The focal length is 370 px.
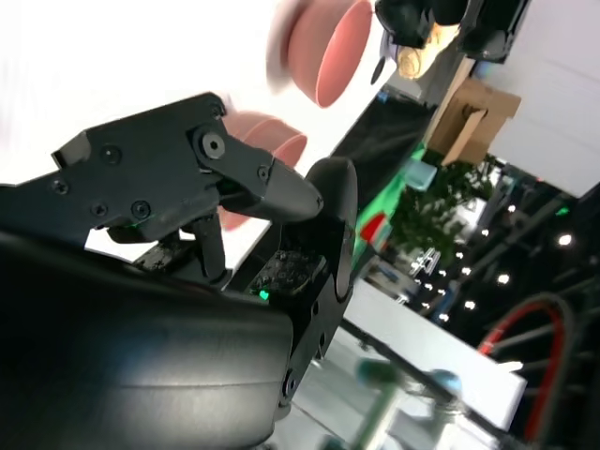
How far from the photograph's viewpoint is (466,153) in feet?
5.94

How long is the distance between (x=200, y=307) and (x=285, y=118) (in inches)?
18.03

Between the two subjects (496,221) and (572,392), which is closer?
(572,392)

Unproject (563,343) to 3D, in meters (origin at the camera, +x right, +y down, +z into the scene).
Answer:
(2.147, 0.953, 3.001)

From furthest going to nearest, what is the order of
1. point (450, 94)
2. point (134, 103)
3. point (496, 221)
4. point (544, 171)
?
point (496, 221) → point (544, 171) → point (450, 94) → point (134, 103)

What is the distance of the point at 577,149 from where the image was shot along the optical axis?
177.9cm

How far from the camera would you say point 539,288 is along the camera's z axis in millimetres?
3836

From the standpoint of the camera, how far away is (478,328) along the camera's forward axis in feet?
14.32

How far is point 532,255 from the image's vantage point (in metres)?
3.89

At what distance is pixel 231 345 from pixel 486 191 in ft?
11.01

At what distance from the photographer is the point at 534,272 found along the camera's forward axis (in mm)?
3881

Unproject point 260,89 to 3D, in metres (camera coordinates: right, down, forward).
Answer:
(-0.047, -0.152, 0.405)

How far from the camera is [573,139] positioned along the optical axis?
1.75 meters

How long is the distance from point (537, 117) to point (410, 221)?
1331 millimetres

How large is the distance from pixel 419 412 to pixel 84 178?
1865mm

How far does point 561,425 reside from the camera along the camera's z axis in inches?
105.84

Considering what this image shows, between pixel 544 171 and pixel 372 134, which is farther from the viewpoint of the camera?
pixel 544 171
